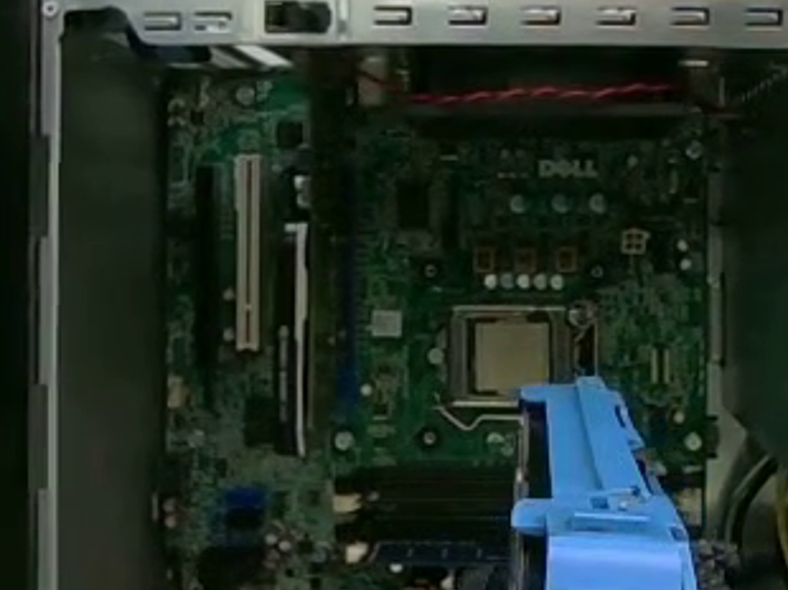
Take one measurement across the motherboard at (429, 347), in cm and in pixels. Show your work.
Actual size ≈ 24.2 cm
Edge pixels: (169, 346), (708, 350)
Size in the image = sqrt((708 - 169)^2 + (350 - 346)^2) = 539 px
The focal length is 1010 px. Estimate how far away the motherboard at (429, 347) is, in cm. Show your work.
Distance = focal length * actual size / size in the image = 1010 * 24.2 / 539 = 45.3 cm
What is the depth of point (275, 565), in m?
0.446
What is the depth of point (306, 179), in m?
0.388
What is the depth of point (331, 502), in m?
0.448
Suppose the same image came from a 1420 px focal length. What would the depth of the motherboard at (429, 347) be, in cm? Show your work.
Distance = focal length * actual size / size in the image = 1420 * 24.2 / 539 = 63.8 cm
